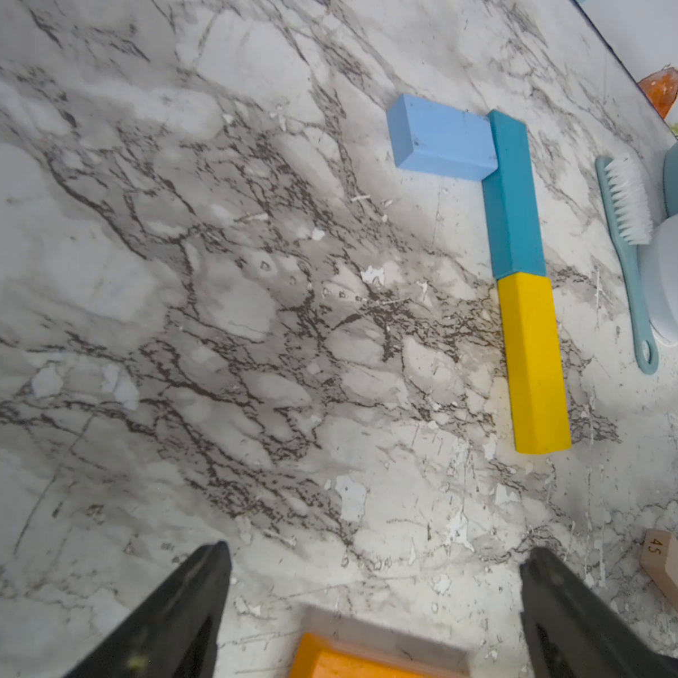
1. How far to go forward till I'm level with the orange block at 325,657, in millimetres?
6 millimetres
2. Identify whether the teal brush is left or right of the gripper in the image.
Right
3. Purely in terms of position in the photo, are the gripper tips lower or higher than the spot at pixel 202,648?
Higher
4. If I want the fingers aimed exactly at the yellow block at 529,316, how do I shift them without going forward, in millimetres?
Right by 85 millimetres, up by 9 millimetres
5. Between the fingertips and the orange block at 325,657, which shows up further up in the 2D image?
The fingertips
